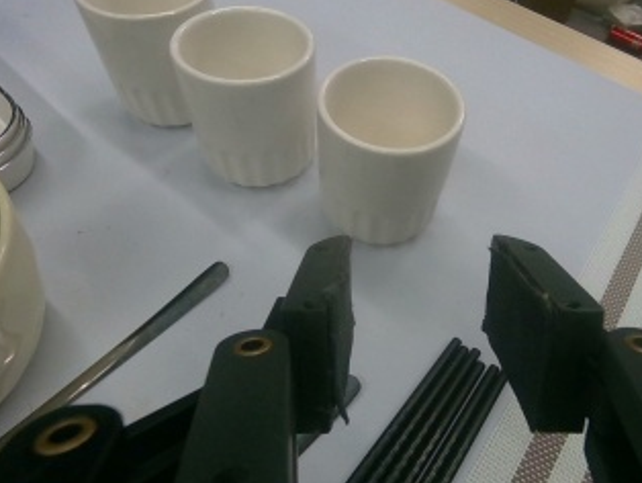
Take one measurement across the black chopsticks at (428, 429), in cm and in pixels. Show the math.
True size: about 3.0 cm
Opposite edges: (401, 409), (465, 457)
Apparent size = sqrt((465 - 401)^2 + (457 - 409)^2) = 80 px
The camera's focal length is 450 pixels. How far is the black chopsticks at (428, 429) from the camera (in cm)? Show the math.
Distance from the camera = focal length * true size / apparent size = 450 * 3.0 / 80 = 16.9 cm
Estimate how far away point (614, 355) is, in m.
0.07
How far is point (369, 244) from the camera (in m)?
0.22
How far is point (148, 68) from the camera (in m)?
0.22
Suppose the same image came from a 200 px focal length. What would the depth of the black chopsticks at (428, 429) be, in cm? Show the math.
Distance from the camera = focal length * true size / apparent size = 200 * 3.0 / 80 = 7.5 cm
